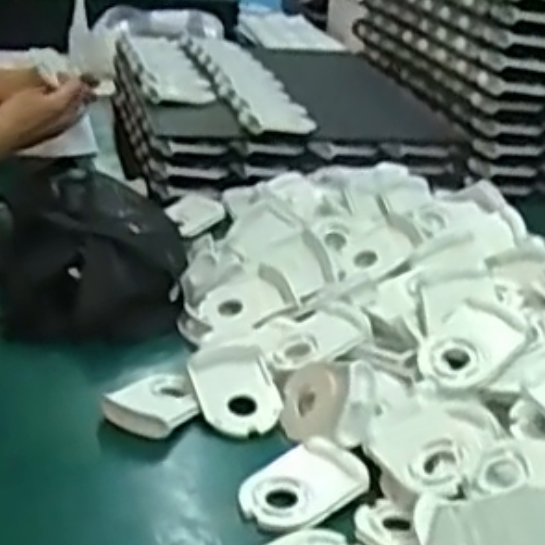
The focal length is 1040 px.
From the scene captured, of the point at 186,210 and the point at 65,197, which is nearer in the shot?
the point at 65,197

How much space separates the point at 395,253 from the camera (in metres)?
0.947

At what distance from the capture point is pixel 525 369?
74.3cm

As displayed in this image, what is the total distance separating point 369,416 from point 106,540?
202 mm

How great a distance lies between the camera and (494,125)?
1302 millimetres

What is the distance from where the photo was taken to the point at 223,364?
0.793m

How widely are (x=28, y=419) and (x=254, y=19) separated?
5.647ft

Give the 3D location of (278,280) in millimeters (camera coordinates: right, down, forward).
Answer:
(5, 7, 913)

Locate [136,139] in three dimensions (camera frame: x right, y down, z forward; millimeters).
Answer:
(-167, -162, 1271)

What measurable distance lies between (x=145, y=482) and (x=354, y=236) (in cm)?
36.7

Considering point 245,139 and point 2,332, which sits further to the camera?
point 245,139

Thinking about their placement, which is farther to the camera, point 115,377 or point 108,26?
point 108,26

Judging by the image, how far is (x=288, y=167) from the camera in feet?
4.022

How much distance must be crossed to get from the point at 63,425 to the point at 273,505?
172 mm

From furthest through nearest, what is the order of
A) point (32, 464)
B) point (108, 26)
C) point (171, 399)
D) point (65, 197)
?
point (108, 26) → point (65, 197) → point (171, 399) → point (32, 464)

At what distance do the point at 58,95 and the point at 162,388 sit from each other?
610 mm

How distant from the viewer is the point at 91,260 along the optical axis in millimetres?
912

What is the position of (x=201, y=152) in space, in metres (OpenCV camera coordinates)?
(-0.082, -0.137, 1.197)

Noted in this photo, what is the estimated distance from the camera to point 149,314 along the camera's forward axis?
90.8cm

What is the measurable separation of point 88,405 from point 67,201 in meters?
0.280

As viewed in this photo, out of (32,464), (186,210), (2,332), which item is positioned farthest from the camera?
(186,210)

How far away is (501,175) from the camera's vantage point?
1.339m

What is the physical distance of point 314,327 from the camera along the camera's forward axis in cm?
84.4
